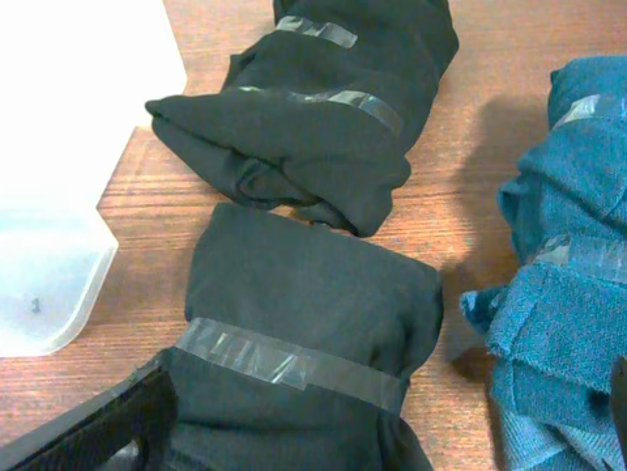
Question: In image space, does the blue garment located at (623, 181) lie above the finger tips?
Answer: Yes.

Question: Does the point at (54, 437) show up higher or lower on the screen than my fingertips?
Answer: Lower.

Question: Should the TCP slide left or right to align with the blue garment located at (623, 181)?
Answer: Right.

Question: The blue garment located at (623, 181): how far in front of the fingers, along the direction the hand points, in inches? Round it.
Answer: 3 inches.

